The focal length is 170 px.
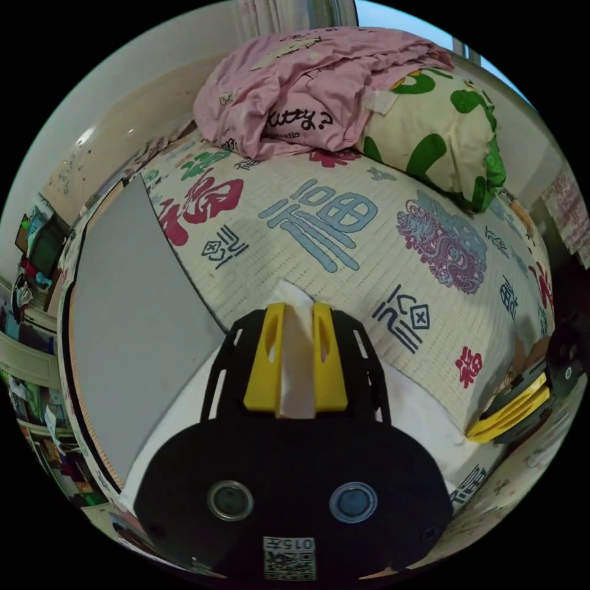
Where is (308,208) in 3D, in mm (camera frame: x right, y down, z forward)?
(17, -137, 233)

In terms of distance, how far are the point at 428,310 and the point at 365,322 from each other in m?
0.08

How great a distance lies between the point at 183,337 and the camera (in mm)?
177

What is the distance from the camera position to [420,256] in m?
0.19

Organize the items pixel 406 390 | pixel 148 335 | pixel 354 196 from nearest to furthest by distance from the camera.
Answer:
pixel 406 390, pixel 148 335, pixel 354 196

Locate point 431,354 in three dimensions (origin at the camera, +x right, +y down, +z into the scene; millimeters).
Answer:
(147, 58, 149)

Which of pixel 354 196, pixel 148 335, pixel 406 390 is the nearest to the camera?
pixel 406 390

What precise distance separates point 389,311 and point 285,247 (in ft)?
0.47

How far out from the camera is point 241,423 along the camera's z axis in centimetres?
4.9

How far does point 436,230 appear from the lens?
0.665 feet

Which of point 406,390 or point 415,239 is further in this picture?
point 415,239

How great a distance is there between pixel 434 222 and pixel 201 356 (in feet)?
1.24

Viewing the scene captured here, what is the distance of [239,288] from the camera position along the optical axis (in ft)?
0.64

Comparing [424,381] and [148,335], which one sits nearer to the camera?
[424,381]

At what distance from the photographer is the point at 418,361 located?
0.15 metres

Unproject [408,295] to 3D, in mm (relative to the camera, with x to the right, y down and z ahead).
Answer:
(127, -6, 174)

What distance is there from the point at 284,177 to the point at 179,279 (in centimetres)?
25.0

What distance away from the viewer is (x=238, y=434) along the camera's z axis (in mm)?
45

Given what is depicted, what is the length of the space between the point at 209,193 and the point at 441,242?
40.5 cm

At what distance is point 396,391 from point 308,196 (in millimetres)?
286

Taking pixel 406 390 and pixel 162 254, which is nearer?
pixel 406 390

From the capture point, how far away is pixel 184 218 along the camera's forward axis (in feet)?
0.83

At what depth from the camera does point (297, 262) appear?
201mm
